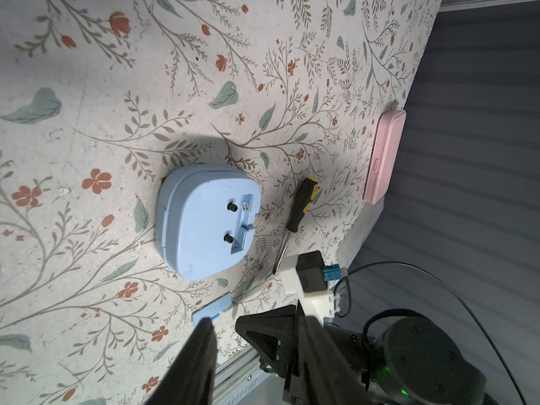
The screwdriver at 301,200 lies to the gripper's right.
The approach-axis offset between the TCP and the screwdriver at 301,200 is 0.234 metres.
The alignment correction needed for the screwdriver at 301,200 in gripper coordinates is 0.067 metres to the right and 0.068 metres down.
